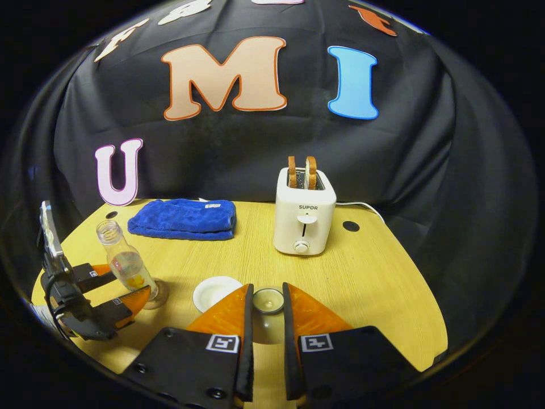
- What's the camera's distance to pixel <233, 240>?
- about 471 mm
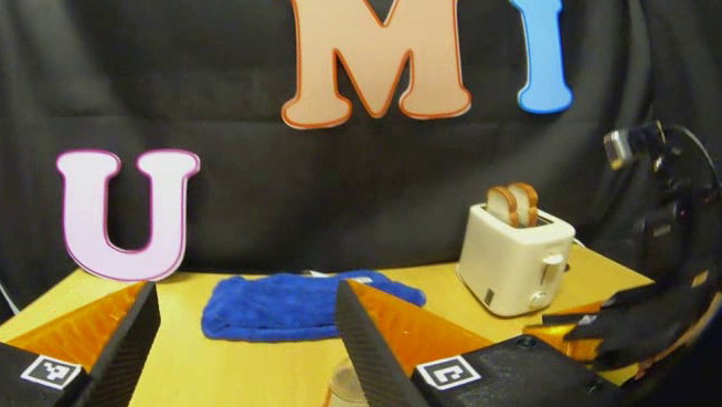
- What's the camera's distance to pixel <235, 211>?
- about 571 mm
